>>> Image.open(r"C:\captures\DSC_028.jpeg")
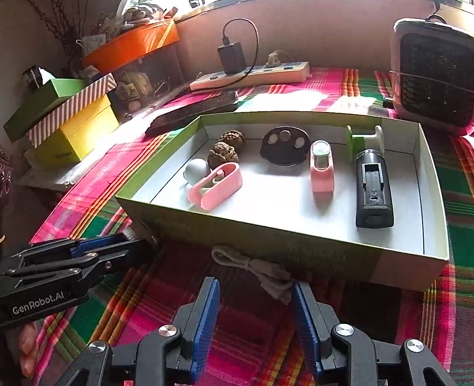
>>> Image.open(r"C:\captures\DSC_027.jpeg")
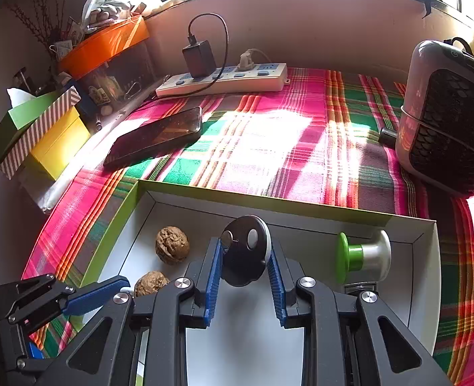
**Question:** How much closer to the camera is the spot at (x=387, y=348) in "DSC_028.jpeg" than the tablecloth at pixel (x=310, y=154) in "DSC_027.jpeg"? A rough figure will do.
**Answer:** 0.13 meters

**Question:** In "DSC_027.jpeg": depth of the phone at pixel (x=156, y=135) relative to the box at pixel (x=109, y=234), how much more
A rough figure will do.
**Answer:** 0.11 meters

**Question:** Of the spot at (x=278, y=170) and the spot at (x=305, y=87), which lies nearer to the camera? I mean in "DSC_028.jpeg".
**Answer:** the spot at (x=278, y=170)

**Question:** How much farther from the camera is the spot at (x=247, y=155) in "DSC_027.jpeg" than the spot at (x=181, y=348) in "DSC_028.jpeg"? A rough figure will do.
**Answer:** 0.14 meters

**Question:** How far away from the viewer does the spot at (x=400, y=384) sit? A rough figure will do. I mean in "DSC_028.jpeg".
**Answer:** 0.05 meters

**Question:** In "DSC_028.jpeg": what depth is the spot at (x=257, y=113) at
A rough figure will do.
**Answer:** 0.24 meters

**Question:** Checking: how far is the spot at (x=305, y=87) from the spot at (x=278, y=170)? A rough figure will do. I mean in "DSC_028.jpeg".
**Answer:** 0.25 meters

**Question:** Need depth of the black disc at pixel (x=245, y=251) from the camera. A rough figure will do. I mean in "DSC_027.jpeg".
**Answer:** 0.11 meters

